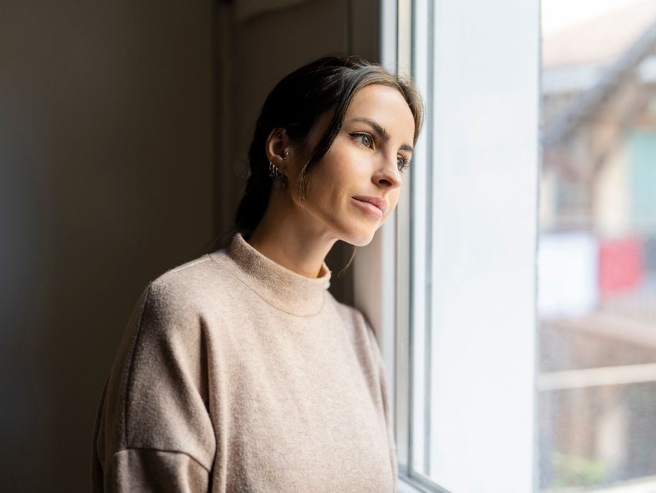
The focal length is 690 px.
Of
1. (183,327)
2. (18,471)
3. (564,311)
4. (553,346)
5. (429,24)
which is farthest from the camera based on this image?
(564,311)

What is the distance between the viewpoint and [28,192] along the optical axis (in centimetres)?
123

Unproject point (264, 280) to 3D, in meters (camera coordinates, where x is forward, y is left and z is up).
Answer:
(0.88, 0.08, -0.04)

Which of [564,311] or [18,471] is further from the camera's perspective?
[564,311]

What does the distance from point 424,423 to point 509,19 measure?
0.65 metres

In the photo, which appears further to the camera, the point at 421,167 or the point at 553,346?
the point at 553,346

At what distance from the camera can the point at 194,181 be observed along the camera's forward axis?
140cm

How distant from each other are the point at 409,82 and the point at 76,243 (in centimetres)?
71

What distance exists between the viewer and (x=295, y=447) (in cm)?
82

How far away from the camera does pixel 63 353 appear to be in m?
1.28

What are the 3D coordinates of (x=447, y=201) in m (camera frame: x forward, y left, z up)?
(1.10, -0.19, 0.07)

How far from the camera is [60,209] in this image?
1.26 m

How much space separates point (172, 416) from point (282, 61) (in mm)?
745

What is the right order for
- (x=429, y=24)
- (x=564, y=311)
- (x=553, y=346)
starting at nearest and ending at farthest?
1. (x=429, y=24)
2. (x=553, y=346)
3. (x=564, y=311)

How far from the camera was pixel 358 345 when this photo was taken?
3.34 feet

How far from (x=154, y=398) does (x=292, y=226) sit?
0.91 feet

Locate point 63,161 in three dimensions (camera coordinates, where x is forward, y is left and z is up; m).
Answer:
(1.26, 0.48, 0.15)

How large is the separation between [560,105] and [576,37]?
0.30 metres

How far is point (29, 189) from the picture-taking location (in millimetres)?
1228

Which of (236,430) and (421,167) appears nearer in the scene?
(236,430)

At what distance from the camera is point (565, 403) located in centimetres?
210

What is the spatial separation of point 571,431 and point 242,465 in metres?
1.63

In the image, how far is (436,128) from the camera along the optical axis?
1097 millimetres
